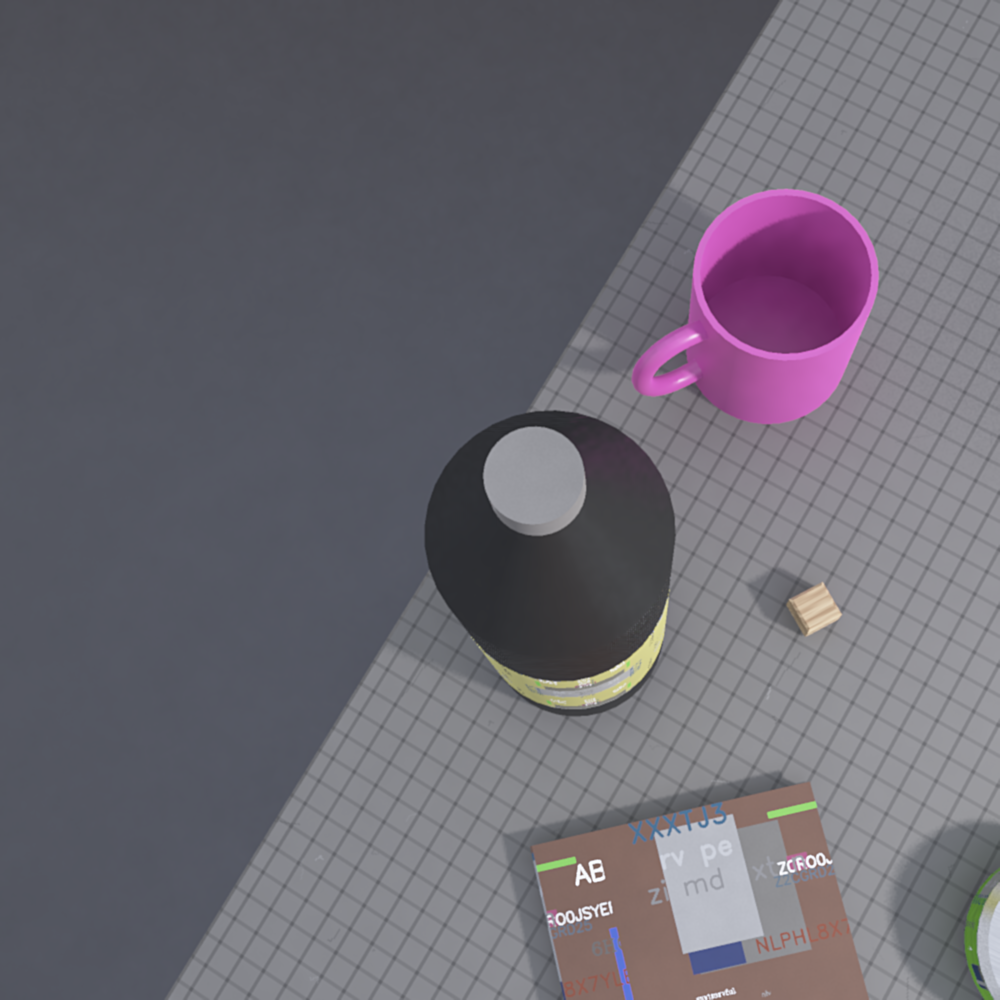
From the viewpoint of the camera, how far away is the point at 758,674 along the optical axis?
72.4cm

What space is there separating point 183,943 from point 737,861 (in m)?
1.01

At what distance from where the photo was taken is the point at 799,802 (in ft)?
2.29

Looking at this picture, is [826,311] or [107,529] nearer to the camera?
[826,311]

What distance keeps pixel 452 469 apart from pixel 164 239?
1324 millimetres

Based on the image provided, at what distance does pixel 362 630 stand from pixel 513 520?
1196 mm

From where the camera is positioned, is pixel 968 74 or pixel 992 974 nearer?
pixel 992 974

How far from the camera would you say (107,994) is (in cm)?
154.5

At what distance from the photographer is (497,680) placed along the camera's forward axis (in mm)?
735

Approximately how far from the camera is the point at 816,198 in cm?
67.2

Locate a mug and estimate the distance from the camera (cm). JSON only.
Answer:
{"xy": [771, 302], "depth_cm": 76.4}

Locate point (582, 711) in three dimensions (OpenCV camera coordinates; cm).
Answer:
(4.0, 10.1, 70.3)

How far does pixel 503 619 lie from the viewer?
492 millimetres

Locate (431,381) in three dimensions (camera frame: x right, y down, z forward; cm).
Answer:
(-7.8, -13.5, 167.1)

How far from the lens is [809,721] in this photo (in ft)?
2.35

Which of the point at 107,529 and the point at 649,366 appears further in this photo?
the point at 107,529

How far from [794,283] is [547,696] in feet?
0.88

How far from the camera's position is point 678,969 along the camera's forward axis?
26.94 inches
